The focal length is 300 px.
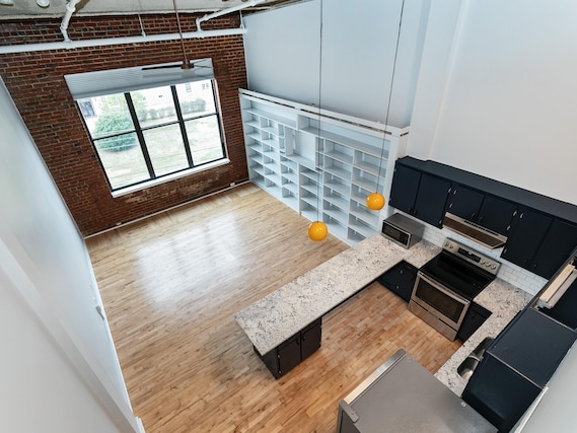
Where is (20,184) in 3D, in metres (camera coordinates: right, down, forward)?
(-2.51, -0.30, 2.72)

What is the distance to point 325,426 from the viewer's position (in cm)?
328

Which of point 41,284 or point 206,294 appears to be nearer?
point 41,284

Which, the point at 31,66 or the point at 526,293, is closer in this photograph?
the point at 526,293

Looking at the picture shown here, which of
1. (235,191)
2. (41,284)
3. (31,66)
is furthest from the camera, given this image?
(235,191)

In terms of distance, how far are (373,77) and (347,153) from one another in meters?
1.33

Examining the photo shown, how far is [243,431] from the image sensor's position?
3257 mm

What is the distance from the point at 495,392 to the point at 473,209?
2.08 meters

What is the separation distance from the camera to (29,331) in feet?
4.56

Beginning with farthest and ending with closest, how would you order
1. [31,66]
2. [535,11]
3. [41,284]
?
[31,66]
[535,11]
[41,284]

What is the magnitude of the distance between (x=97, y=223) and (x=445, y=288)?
674 centimetres

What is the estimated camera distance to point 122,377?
3732mm

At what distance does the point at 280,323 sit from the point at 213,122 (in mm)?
5412

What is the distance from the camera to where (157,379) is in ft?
12.4

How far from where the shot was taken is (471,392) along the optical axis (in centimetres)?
245

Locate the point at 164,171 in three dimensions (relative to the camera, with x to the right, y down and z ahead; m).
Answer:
(-2.92, -1.05, 6.91)

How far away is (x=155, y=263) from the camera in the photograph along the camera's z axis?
559 centimetres

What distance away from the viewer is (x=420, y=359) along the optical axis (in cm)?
390

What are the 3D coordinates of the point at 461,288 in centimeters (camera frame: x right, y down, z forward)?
(222, 92, 384)

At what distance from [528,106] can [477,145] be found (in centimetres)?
64

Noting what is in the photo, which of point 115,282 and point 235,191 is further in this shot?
point 235,191

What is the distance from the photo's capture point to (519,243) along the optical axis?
11.1ft

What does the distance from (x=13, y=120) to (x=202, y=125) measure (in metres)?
3.48
